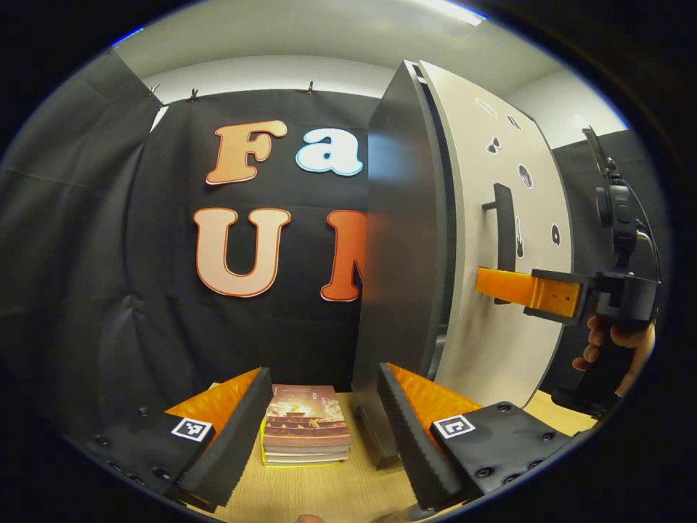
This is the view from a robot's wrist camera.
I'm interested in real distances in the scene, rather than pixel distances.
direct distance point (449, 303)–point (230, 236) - 644 millimeters
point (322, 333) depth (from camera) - 689 millimeters
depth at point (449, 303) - 250 millimeters
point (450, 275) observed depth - 257 millimeters
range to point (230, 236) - 650 millimeters
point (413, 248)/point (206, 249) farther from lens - point (206, 249)
